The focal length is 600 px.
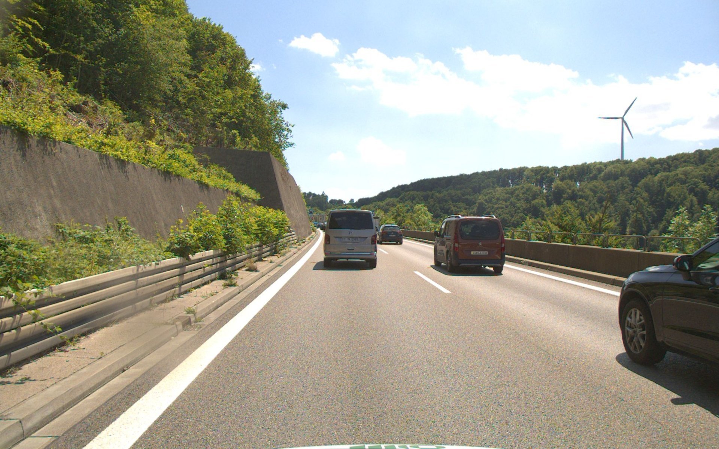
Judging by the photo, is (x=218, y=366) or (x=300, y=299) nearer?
(x=218, y=366)

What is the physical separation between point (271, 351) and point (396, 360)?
59.9 inches

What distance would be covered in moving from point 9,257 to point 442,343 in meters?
5.44

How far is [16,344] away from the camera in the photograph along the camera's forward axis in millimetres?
5613

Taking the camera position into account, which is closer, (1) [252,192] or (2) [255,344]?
(2) [255,344]

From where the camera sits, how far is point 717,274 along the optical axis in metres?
5.48

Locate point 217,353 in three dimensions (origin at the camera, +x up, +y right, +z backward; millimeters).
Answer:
(-1479, -1728, -7061)

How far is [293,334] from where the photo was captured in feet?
27.5

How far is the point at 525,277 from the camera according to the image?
1826 centimetres

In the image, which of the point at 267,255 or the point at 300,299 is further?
the point at 267,255

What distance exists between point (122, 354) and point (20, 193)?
14.3ft

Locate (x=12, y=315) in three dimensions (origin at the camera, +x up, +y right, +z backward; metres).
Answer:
(-0.82, -3.20, -5.47)

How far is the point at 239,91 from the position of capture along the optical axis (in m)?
50.4

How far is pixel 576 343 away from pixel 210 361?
4.74 m

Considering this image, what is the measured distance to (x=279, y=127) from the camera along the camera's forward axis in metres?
66.8

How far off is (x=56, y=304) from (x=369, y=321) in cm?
470

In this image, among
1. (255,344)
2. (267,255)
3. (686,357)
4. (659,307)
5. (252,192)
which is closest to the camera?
(686,357)

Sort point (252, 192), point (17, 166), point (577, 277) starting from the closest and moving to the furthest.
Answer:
point (17, 166) < point (577, 277) < point (252, 192)

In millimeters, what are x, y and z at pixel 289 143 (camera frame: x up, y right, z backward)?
(8254, -8413, -67154)

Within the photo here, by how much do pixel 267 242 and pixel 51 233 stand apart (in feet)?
40.1

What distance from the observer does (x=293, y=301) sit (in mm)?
11874

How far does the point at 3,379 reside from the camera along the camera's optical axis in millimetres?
5232

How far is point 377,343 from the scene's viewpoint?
7721 millimetres
